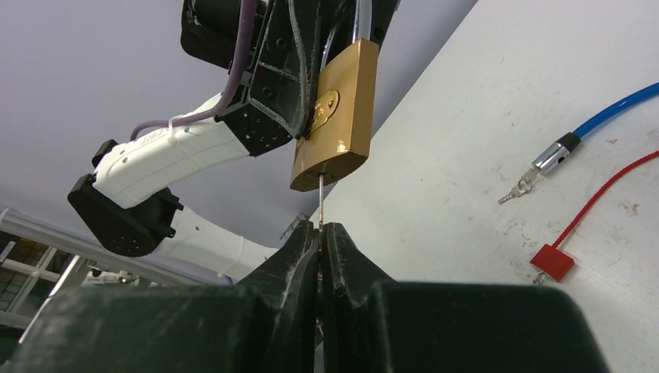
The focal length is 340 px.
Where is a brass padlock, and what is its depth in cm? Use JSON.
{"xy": [332, 149], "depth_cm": 13.0}
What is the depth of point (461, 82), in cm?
67.4
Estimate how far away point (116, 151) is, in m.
0.39
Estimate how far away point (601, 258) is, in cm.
36.8
